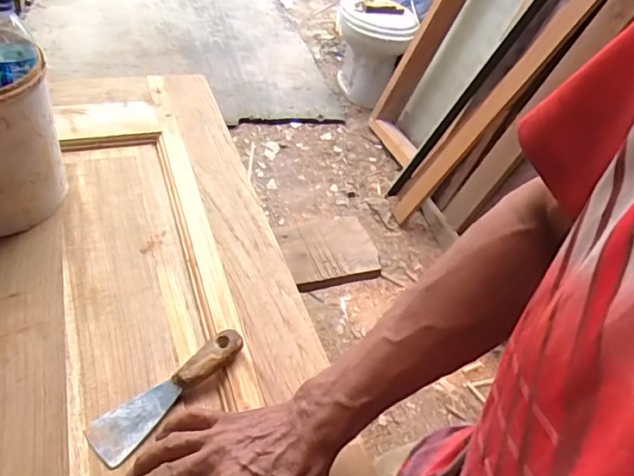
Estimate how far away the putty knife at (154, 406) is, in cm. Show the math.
Edge pixels: (95, 454), (230, 328)
Real size across the view ≈ 17.4 cm
Size in pixels = √((230 − 95)² + (454 − 328)²) = 185 px
Focal length ≈ 530 px
Distance from the camera = focal length × real size / size in pixels = 530 × 17.4 / 185 = 49.8 cm
